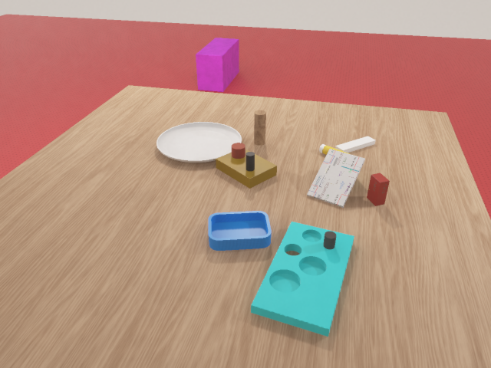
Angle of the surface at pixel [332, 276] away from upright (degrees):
90 deg
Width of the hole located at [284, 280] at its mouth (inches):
1.7 inches
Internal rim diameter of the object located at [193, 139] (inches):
7.3 inches
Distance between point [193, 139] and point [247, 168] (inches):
8.4 inches
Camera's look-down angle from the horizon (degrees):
33 deg
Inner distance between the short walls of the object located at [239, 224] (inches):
3.6 inches
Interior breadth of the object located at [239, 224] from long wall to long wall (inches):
2.4 inches
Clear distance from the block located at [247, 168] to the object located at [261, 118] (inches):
2.5 inches
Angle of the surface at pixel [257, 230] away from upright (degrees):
90 deg
